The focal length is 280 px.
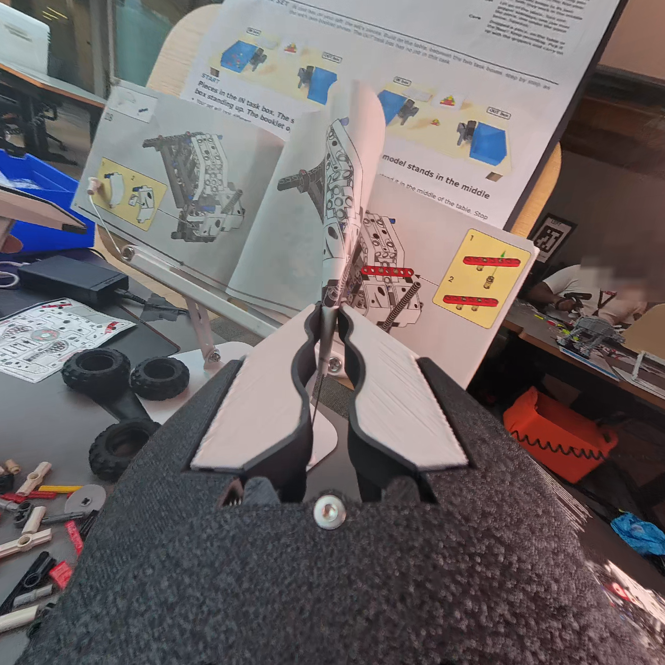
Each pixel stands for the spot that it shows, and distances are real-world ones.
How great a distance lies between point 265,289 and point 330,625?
0.20 meters

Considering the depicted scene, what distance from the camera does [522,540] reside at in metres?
0.05

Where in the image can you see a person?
(575,287)

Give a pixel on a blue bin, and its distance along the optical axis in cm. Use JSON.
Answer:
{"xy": [32, 173], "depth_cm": 54.2}

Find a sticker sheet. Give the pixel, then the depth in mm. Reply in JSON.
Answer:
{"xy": [54, 334], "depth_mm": 333}

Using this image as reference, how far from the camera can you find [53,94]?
239.3cm

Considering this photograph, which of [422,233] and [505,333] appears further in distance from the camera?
[505,333]

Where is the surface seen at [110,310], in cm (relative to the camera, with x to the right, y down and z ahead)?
(-32.4, -3.2, 40.7)

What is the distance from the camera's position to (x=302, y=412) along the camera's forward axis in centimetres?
7.6

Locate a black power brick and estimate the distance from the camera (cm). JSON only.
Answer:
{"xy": [72, 277], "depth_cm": 39.6}

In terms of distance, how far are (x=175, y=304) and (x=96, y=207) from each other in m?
0.26

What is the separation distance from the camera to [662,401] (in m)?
1.10

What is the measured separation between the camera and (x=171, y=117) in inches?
8.99

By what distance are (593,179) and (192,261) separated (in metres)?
3.67

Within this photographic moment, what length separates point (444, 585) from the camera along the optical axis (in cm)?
4.3

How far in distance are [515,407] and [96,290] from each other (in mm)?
2029

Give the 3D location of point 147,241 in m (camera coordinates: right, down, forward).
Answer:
(-0.151, -0.074, 0.227)

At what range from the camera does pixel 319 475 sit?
302mm

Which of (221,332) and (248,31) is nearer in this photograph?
(248,31)

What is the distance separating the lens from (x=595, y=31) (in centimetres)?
19.6

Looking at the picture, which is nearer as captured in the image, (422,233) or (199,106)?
(422,233)
